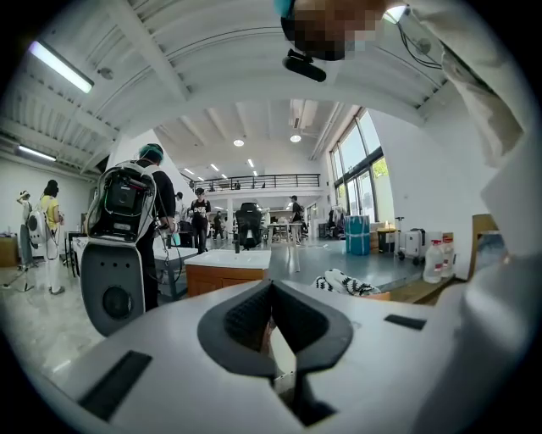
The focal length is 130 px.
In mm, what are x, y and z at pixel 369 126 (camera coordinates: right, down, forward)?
(3170, -2911, 2978)

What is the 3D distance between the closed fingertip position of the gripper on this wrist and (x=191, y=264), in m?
0.965

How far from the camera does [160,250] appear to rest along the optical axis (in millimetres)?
1105

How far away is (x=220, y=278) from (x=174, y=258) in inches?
19.81

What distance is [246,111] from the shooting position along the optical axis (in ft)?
15.591

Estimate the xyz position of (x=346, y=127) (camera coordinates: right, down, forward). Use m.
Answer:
(3.129, -3.705, 4.180)

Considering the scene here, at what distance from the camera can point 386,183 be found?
2850mm

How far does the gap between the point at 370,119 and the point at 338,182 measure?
314.8 cm

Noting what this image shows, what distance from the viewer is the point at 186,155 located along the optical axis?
645.9 centimetres

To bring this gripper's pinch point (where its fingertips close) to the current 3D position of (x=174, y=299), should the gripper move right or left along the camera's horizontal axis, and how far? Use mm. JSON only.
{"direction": "left", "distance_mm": 823}

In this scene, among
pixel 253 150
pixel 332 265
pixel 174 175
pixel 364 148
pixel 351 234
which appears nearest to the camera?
pixel 332 265

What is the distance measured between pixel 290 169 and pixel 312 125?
251.0 cm

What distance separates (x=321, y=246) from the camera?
4.173 metres

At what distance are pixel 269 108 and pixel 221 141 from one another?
350.3 centimetres

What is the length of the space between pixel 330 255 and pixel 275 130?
21.128 feet

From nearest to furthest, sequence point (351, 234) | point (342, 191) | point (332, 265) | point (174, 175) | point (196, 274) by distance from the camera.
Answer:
point (196, 274)
point (332, 265)
point (351, 234)
point (174, 175)
point (342, 191)

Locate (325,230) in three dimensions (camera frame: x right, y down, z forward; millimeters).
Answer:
(2864, 726, 6372)

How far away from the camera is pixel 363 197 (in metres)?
3.973

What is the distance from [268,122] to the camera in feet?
17.568

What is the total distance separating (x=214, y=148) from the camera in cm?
650.4

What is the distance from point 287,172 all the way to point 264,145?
1.994 metres

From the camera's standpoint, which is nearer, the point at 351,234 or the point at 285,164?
the point at 351,234

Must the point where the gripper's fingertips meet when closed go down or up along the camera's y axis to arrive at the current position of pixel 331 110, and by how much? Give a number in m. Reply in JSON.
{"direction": "up", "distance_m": 4.181}

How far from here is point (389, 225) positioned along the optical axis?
8.679 feet

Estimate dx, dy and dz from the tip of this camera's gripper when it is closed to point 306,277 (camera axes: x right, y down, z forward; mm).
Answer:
(503, 807, 1571)

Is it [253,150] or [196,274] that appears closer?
[196,274]

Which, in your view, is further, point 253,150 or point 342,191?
point 253,150
